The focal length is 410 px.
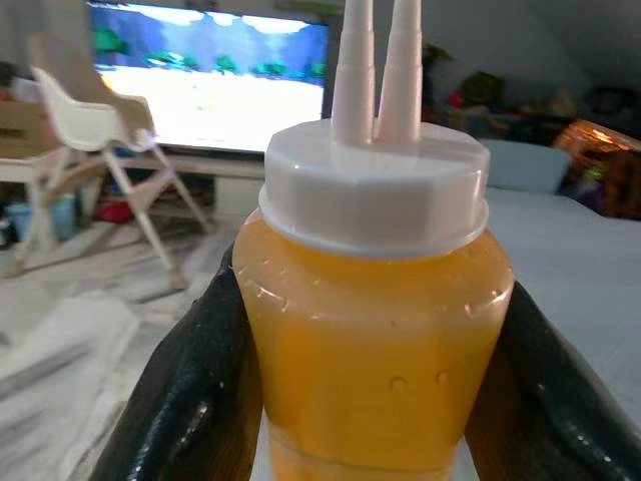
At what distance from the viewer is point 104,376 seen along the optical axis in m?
1.116

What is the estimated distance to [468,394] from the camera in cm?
6.7

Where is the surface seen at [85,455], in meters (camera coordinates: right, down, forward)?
(-0.537, 0.500, 0.931)

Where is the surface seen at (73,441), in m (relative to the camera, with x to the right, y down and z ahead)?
(-0.579, 0.480, 0.955)

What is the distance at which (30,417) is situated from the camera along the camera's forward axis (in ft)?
3.268

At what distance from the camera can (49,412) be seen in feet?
3.315

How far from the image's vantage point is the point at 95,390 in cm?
107.5

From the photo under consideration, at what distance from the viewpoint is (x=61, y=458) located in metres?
0.921

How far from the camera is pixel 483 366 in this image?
0.065 metres

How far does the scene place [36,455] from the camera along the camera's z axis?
3.028ft

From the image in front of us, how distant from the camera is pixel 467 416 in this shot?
72 mm

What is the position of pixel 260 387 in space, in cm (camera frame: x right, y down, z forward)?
(-1.0, 2.6, 7.1)
